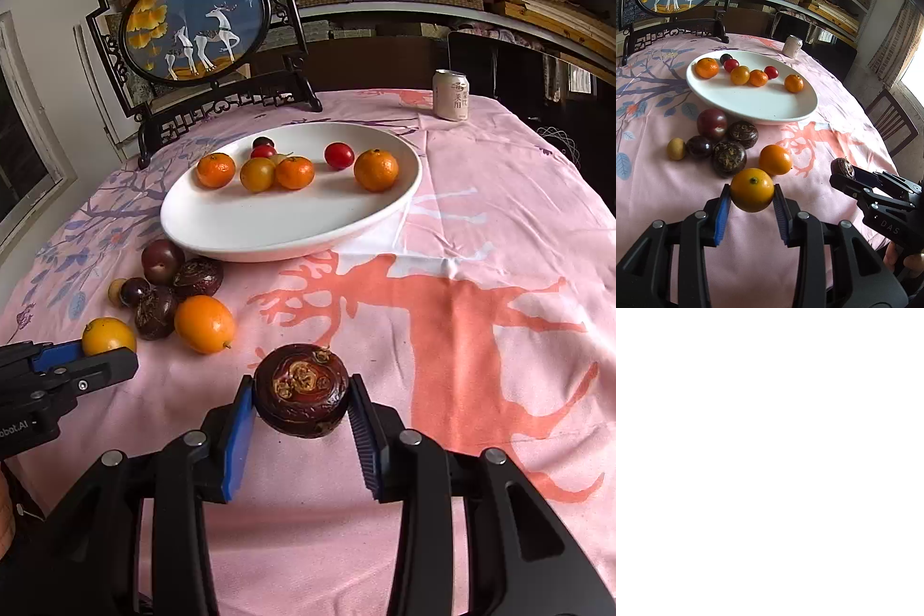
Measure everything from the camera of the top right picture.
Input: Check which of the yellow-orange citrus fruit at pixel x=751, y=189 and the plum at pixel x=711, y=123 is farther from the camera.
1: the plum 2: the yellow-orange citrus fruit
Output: 1
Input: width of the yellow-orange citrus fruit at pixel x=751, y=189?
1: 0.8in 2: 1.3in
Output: 2
